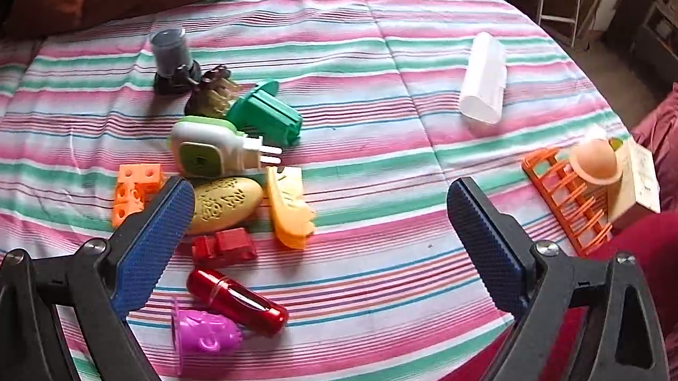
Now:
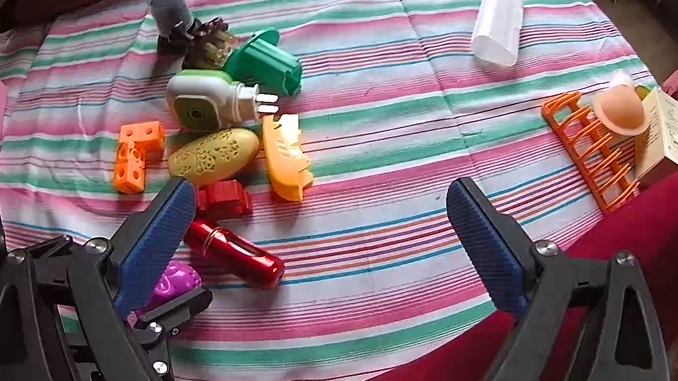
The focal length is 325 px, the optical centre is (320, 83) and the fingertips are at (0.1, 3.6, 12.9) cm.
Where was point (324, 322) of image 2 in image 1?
[328, 360]
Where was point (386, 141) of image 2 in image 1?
[381, 193]
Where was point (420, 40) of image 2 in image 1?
[411, 97]
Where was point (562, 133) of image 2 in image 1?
[541, 185]
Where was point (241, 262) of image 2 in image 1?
[246, 310]
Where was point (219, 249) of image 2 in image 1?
[225, 299]
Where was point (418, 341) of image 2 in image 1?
[417, 373]
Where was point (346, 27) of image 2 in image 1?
[342, 81]
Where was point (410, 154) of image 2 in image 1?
[403, 206]
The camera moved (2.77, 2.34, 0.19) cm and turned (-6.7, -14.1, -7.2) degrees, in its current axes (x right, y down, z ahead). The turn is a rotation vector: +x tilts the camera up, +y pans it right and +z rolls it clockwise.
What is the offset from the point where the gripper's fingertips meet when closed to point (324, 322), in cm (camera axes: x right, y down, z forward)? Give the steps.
Same point in image 1: (328, 360)
Lens distortion: too large to triangulate
Depth by eye ≈ 16.5 cm
Right of the camera ≈ 0.2 cm
Down from the camera ≈ 15.2 cm
From the fingertips = (right, down, depth) - fingertips = (0.2, 15.2, 16.5) - (0.1, 3.6, 12.9) = (0.1, 11.6, 3.6) cm
Would closing now pinch that exact spot? no
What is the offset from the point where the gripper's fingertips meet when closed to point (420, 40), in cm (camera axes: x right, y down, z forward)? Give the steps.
Same point in image 1: (411, 97)
Lens distortion: too large to triangulate
Depth by eye ≈ 33.5 cm
Right of the camera ≈ 10.8 cm
Down from the camera ≈ -4.6 cm
From the fingertips = (right, down, depth) - fingertips = (10.8, -4.6, 33.5) - (0.1, 3.6, 12.9) = (10.7, -8.2, 20.6) cm
Would closing now pinch that exact spot? no
